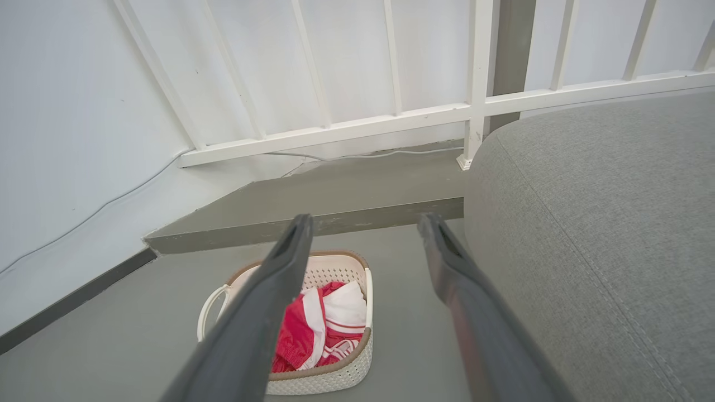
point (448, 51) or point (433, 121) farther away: point (448, 51)
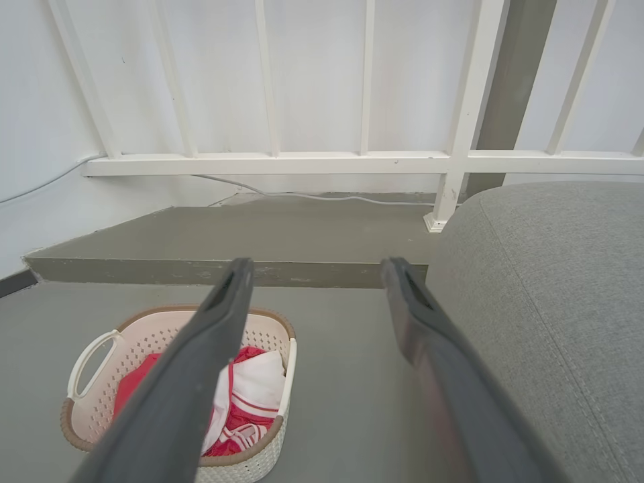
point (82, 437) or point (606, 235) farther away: point (82, 437)
